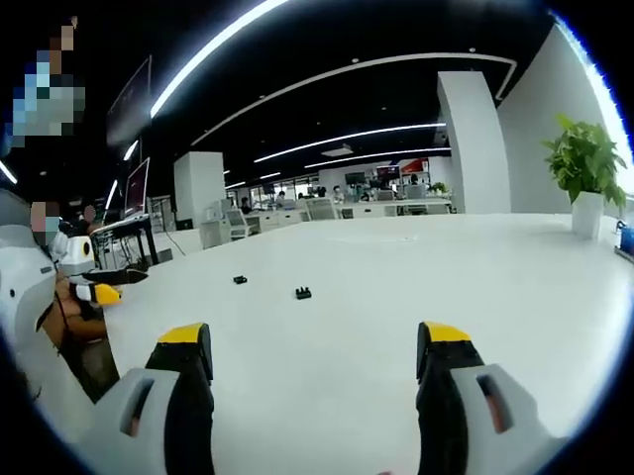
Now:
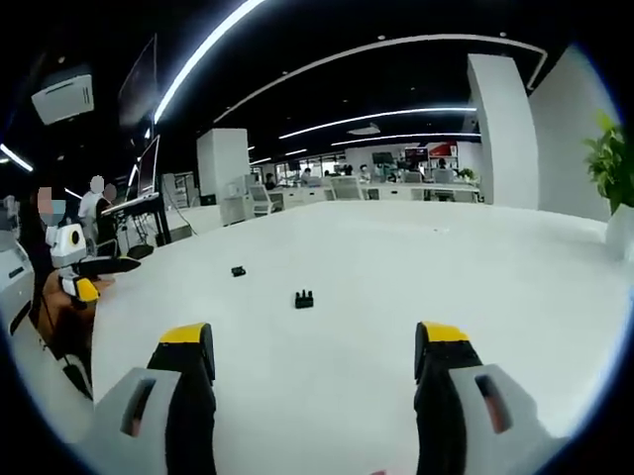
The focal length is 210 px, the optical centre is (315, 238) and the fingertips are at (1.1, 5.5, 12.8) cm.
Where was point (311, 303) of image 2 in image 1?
[309, 294]
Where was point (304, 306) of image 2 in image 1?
[304, 297]
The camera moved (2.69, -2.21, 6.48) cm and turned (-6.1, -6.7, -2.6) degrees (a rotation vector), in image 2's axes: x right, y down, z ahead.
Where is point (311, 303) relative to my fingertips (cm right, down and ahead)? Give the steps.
Match in image 1: (309, 294)
Lens distortion: small
Corrected for the turn = (309, 294) rotated by (6.1, 6.7, 2.6) degrees = (331, 271)
Shift in y = 271 − 303 = -32 px
Pixels from centre = 271 − 238 = 33 px
Depth = (focal length × move down − pixels from centre × move ahead) ÷ shift = (210 × (-2.21) − 33 × 6.48) ÷ (-32) = (-464.1 − 213.84) ÷ (-32) = -677.94 ÷ (-32) = 21.2 cm
Right of the camera ≈ -0.5 cm
Down from the camera ≈ 6.7 cm
From the fingertips = (right, down, depth) − fingertips = (-0.5, 6.7, 21.2) − (1.1, 5.5, 12.8) = (-1.6, 1.2, 8.4) cm
Between the fingers? no
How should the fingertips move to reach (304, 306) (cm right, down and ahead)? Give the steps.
Match in image 1: (304, 297)
Lens distortion: small
Corrected for the turn = (304, 297) rotated by (6.1, 6.7, 2.6) degrees = (326, 273)
Shift in y = 273 − 306 = -33 px
Pixels from centre = 273 − 238 = 35 px
Depth = (focal length × move down − pixels from centre × move ahead) ÷ shift = (210 × (-2.21) − 35 × 6.48) ÷ (-33) = (-464.1 − 226.8) ÷ (-33) = -690.9 ÷ (-33) = 20.9 cm
Right of the camera ≈ -1.1 cm
Down from the camera ≈ 7.0 cm
From the fingertips = (right, down, depth) − fingertips = (-1.1, 7.0, 20.9) − (1.1, 5.5, 12.8) = (-2.2, 1.5, 8.1) cm
Between the fingers? no
